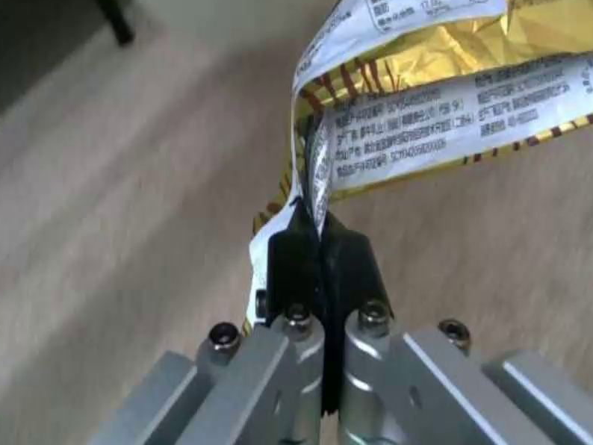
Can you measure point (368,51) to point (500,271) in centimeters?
15.6 centimetres

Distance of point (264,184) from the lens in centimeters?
32.1 centimetres

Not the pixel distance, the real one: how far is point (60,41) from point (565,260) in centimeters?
65.9 centimetres

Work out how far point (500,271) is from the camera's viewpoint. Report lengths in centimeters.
22.9 centimetres

